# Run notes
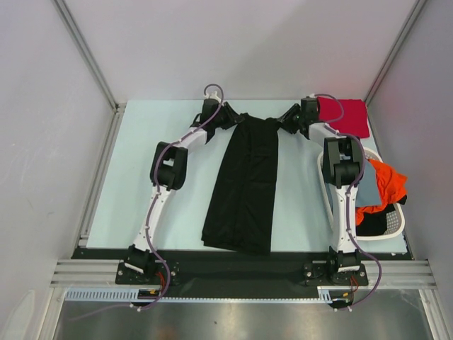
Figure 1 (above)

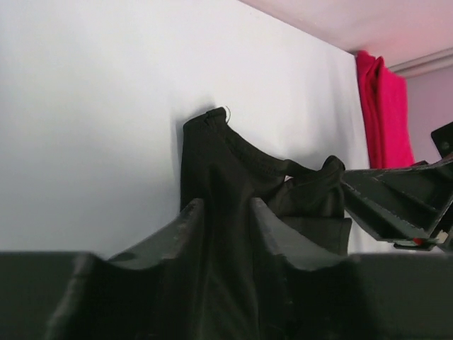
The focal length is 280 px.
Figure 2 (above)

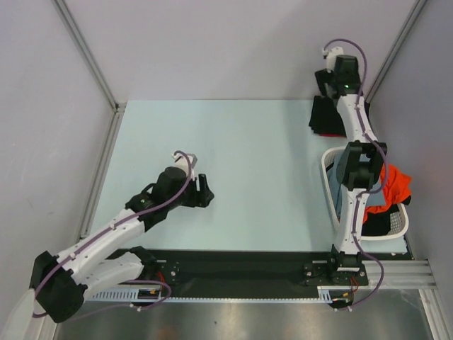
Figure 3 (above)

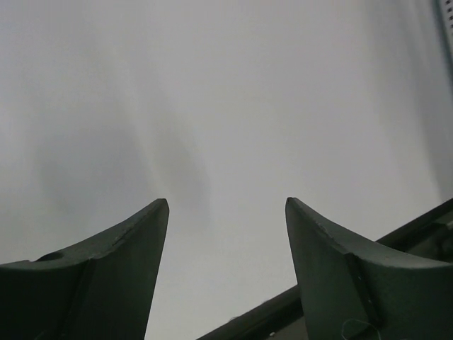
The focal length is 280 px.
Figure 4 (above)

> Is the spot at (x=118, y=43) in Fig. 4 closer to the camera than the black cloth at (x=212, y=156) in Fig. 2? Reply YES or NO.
NO
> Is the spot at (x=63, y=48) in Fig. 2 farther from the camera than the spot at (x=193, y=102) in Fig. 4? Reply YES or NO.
NO
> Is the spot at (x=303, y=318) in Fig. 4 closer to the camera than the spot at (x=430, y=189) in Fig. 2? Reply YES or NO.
NO
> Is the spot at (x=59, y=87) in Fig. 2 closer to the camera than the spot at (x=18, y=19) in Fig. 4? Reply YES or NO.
YES
